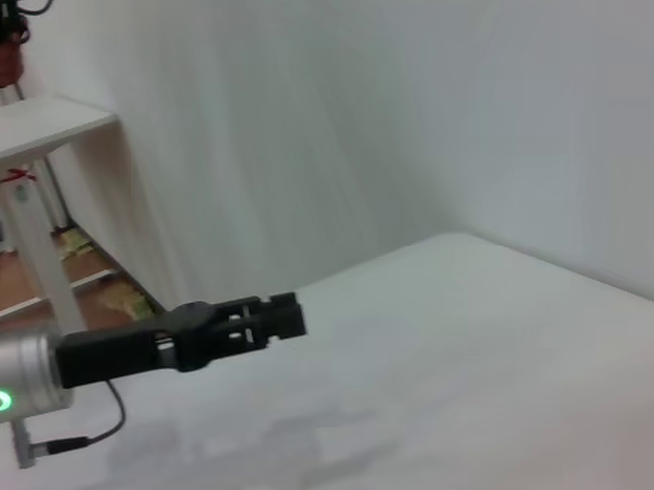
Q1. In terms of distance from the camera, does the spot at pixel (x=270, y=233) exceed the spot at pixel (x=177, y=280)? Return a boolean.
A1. False

